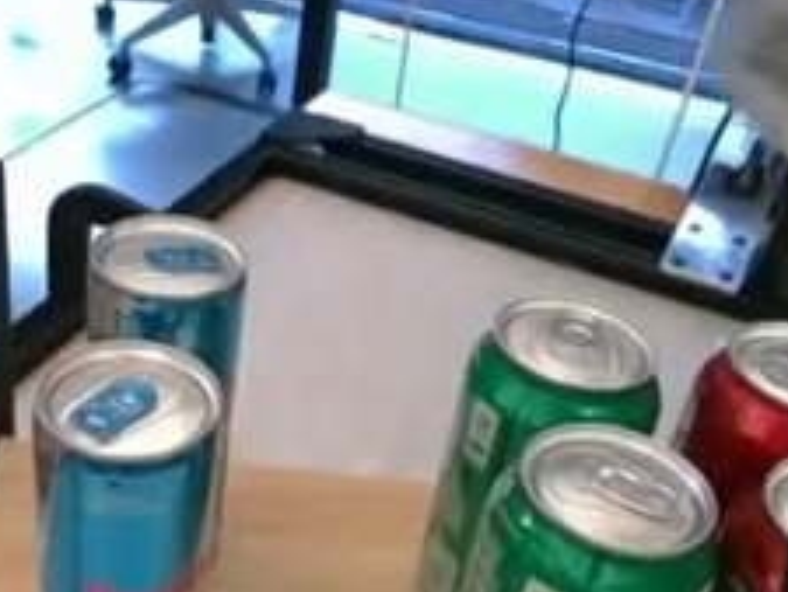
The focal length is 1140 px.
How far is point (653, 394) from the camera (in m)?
0.360
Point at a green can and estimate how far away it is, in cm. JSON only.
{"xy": [590, 555], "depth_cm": 29.9}
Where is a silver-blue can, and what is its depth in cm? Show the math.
Location: (131, 394)
Edges: (39, 541), (204, 551)
Size in the image = √((204 − 39)² + (551 − 541)²) = 165 px
Real size ≈ 4.6 cm
Depth = focal length × real size ÷ size in the image = 1140 × 4.6 ÷ 165 = 31.8 cm
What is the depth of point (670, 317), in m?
0.706
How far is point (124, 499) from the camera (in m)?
0.301
